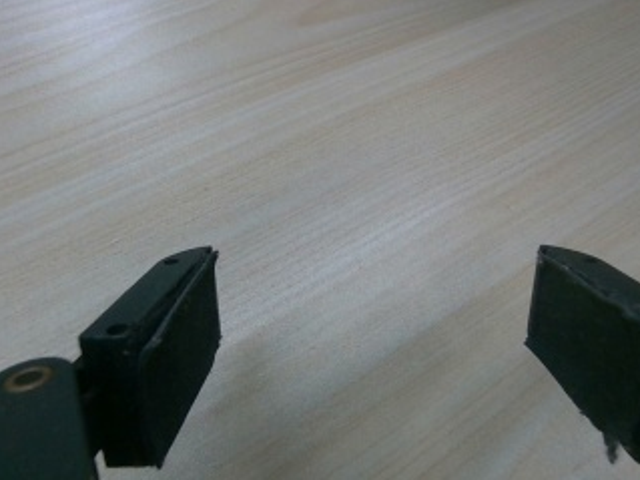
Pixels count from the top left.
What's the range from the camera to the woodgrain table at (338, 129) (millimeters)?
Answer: 160 mm
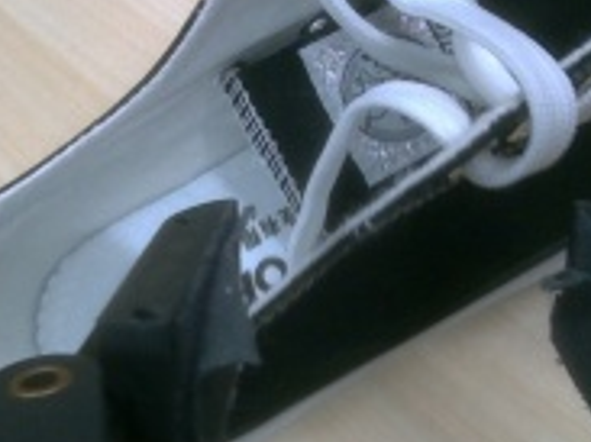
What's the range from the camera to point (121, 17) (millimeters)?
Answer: 224 mm
